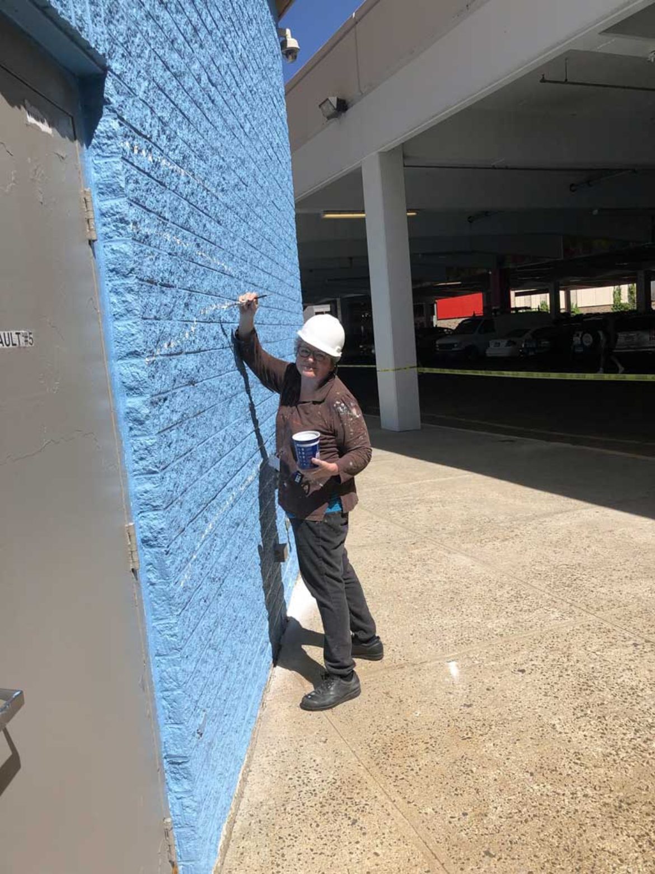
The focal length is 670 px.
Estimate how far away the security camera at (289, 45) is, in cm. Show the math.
Opposite edges: (286, 28), (292, 63)
Physical size: about 33.4 cm
Apparent size = sqrt((292 - 286)^2 + (63 - 28)^2) = 36 px
Depth = focal length * physical size / apparent size = 670 * 33.4 / 36 = 621.6 cm
